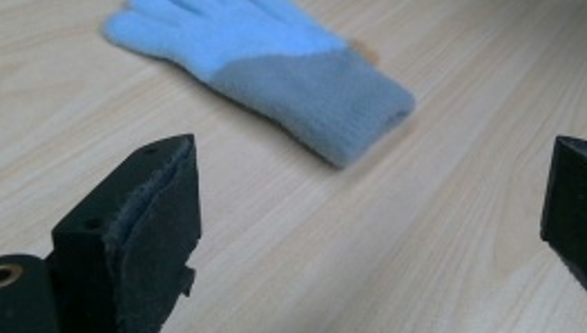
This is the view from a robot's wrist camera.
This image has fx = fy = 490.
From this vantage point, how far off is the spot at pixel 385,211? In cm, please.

18.5 centimetres

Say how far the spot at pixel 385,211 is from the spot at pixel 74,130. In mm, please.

117 millimetres

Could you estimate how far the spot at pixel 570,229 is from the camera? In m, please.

0.086 metres

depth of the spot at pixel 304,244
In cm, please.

17.0 centimetres

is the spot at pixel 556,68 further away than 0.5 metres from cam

no

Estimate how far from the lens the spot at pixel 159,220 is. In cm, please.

8.0 centimetres

